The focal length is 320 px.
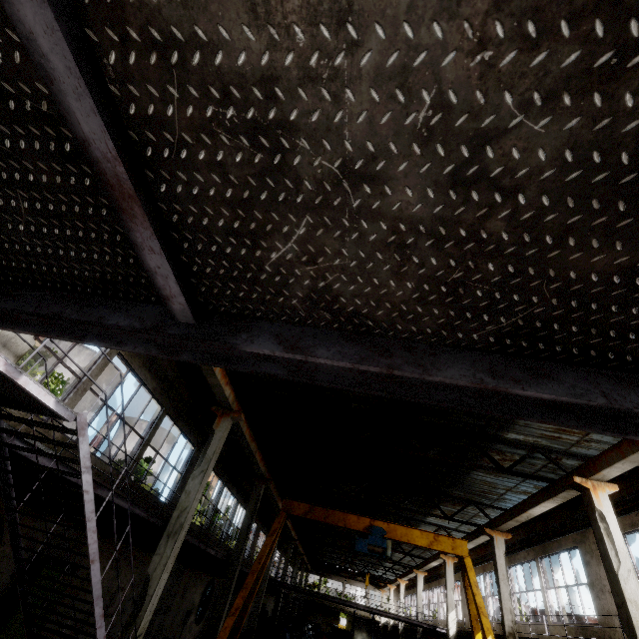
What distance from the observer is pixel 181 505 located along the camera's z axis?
9.88 m

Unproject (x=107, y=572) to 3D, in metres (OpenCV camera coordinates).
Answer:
(-7.25, 8.65, 10.91)

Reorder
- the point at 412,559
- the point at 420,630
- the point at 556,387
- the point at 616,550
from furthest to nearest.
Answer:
the point at 412,559
the point at 420,630
the point at 616,550
the point at 556,387

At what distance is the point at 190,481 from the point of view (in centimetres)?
1034

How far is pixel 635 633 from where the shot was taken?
7754 millimetres

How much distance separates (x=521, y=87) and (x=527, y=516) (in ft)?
58.0

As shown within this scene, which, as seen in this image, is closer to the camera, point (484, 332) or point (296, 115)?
point (296, 115)

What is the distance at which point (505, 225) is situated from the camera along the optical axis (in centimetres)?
101

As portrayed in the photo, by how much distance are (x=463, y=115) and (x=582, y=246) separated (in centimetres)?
57

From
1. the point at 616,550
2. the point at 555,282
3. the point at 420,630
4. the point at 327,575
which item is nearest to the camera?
the point at 555,282

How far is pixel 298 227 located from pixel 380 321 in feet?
1.87

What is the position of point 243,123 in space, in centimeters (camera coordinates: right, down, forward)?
(-23, -59, 96)

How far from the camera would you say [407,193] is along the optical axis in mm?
1003

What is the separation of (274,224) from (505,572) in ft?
66.8

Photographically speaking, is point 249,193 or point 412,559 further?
point 412,559

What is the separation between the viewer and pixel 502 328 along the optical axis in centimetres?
132

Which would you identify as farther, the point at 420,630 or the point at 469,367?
the point at 420,630

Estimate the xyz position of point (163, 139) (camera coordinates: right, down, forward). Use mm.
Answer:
(-511, -589, 1045)

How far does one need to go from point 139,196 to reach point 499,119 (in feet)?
3.77

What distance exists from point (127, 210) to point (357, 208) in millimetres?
847

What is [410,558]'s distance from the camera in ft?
118

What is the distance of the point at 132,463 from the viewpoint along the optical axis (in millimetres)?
11398

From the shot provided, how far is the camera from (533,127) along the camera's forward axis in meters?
0.82
